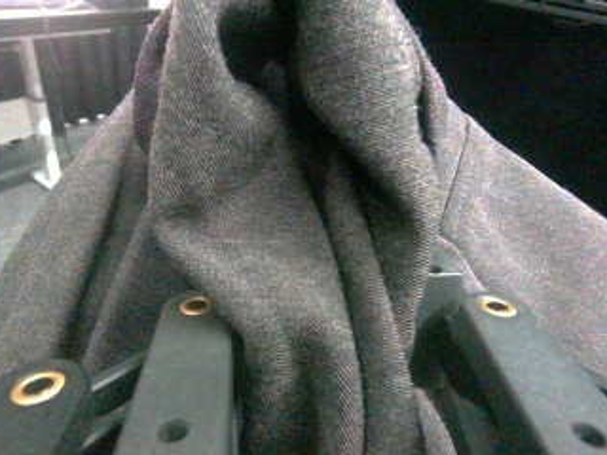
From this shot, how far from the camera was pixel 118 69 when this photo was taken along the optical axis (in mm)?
2247

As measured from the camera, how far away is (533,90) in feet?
3.461

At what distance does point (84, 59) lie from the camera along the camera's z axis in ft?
6.765

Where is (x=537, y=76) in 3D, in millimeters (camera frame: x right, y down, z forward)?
(578, -374, 1041)

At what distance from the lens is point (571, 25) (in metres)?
0.970

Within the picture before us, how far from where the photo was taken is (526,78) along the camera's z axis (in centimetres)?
105.4

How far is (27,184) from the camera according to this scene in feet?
5.627

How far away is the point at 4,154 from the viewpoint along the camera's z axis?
1.871 meters

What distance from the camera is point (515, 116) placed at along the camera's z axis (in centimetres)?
109.7

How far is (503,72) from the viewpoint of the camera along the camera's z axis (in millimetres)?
1076
